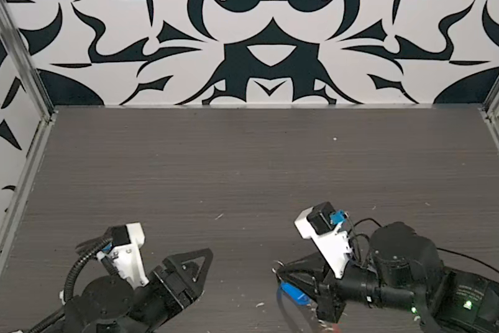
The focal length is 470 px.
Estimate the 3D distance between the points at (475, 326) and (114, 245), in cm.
44.3
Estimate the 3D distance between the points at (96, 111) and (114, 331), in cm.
83.6
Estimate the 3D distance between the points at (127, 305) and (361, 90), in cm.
91.4
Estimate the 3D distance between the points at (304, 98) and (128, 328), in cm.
86.0
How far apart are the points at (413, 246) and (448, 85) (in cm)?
84.6
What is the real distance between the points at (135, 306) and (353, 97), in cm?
86.8
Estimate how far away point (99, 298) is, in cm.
50.9
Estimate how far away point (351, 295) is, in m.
0.601
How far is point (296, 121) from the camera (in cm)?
126.4
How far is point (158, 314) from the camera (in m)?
0.603
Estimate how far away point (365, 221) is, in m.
0.625
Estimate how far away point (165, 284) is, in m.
0.594
